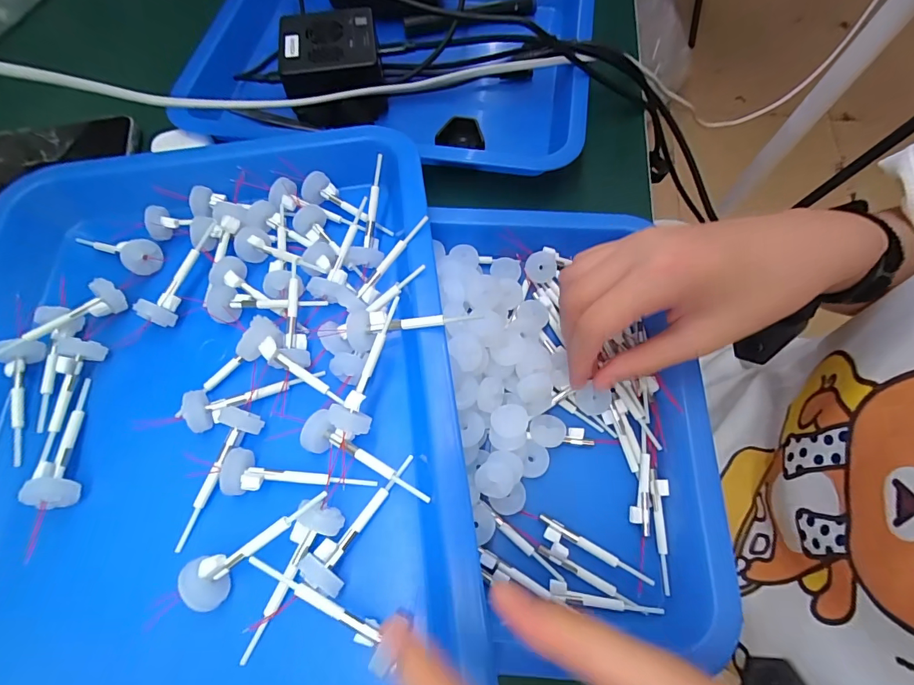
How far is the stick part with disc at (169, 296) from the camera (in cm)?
24.7
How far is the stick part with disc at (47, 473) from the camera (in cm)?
21.3
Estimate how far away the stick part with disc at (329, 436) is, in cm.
19.9
